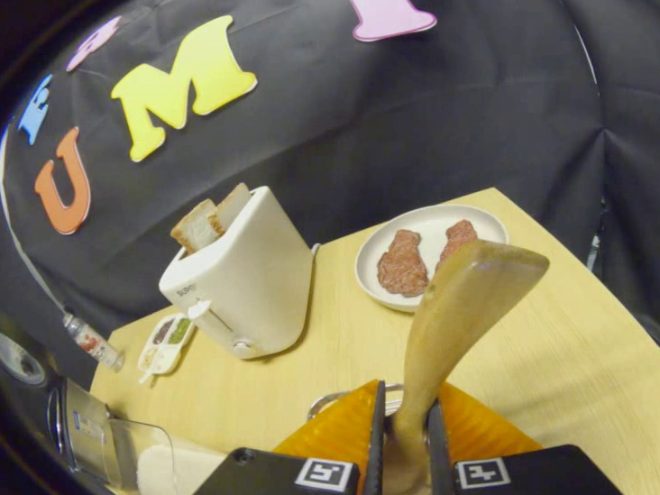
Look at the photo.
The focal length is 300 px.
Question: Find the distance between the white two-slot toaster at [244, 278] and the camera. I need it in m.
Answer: 0.302 m

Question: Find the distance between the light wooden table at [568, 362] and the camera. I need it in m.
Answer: 0.165 m

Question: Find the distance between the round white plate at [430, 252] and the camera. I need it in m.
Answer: 0.372 m

